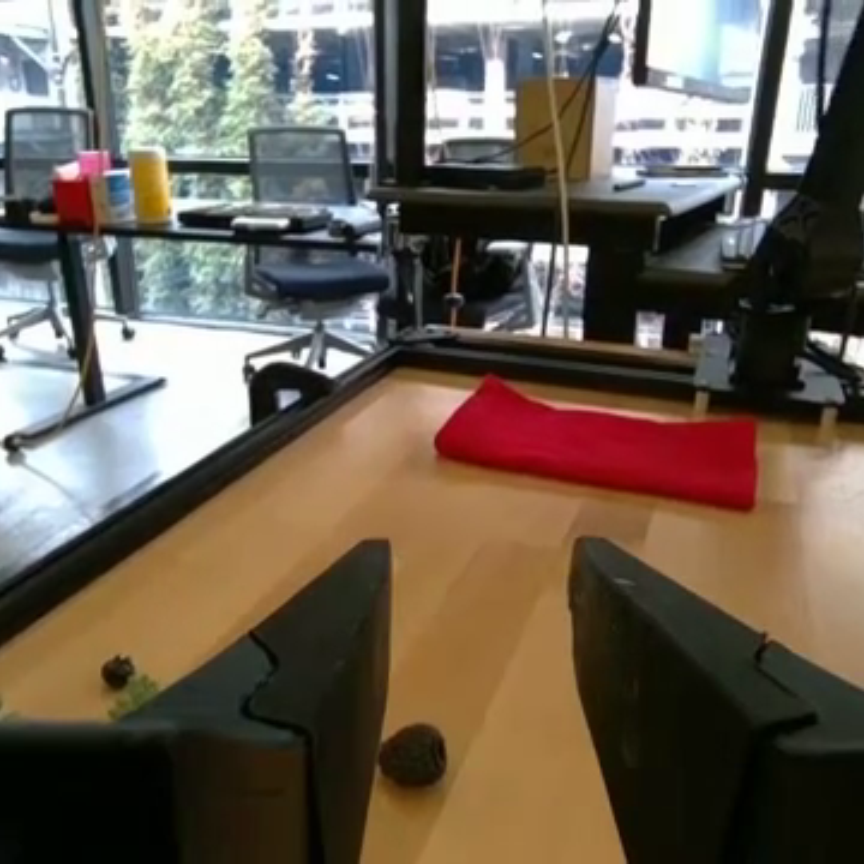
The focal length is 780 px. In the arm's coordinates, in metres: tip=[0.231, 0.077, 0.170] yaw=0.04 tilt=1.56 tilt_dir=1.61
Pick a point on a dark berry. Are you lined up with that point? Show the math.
Dark berry: at (411, 757)
Going straight down, the gripper lands: below the picture
Offset right in the picture ~ -0.010 m
Offset up in the picture ~ 0.155 m
Picture right, in the arm's axes = (cos(yaw), sin(yaw)) = (cos(0.04), sin(0.04)) = (0.999, 0.040)
Picture up, in the arm's axes = (-sin(yaw), cos(yaw)) = (-0.040, 0.999)
Move = offset right * picture right + offset up * picture up = -0.010 * (0.999, 0.040) + 0.155 * (-0.040, 0.999) = (-0.016, 0.154) m
Target = tip + move = (0.231, 0.077) + (-0.016, 0.154) = (0.215, 0.231) m
Length of the move = sqrt((-0.016)**2 + 0.154**2) = 0.155 m
Lined up (within 0.02 m)? 0.155 >= 0.02, so no
